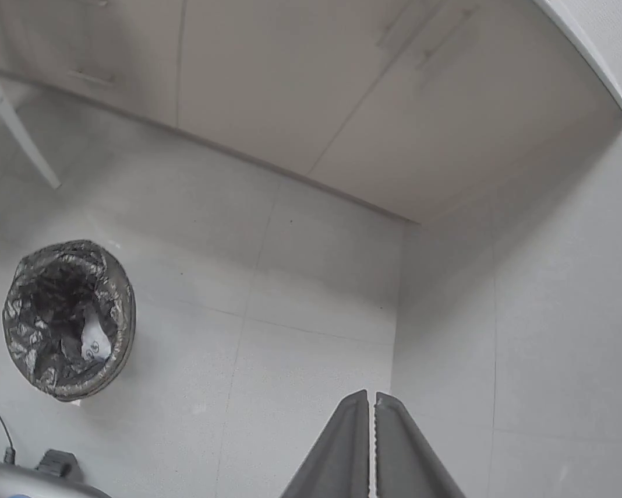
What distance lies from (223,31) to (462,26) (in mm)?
409

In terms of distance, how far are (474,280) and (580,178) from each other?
0.341 meters

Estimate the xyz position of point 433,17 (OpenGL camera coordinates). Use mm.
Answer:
(172, 352, -357)

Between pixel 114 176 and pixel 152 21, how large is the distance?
1.461ft

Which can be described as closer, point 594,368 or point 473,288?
point 594,368

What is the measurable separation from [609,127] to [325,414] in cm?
96.6

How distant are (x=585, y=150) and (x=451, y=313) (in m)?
0.498

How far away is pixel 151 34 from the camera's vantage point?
48.8cm

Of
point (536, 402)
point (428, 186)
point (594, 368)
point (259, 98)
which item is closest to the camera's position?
point (594, 368)

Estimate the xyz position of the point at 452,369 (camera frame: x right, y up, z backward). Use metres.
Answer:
(0.335, -0.296, -0.648)

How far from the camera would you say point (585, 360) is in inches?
13.99

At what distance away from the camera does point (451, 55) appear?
0.406 m

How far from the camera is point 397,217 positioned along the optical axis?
1067 millimetres

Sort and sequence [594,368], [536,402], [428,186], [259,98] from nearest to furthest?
[594,368] → [536,402] → [259,98] → [428,186]

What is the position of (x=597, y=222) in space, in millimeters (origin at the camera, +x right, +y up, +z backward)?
(510, 45, -389)

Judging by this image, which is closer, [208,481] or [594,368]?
[594,368]

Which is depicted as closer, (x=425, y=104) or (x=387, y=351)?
(x=425, y=104)

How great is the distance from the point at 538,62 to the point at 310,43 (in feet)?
1.290

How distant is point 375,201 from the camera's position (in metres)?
0.881

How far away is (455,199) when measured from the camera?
772 millimetres

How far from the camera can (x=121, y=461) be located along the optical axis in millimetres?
575

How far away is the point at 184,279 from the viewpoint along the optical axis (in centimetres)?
76.6

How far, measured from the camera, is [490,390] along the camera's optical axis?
1.715ft
